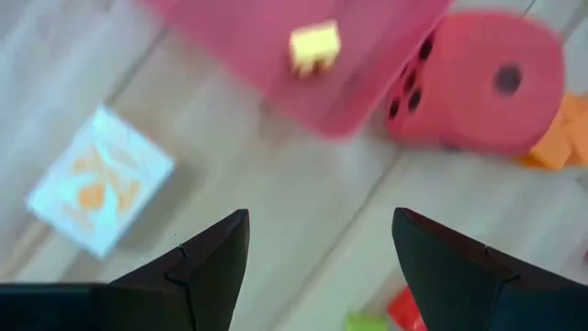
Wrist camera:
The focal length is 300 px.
From the viewpoint of this photo, the small card is 22 cm away.
In reality, the small card is 7 cm wide.
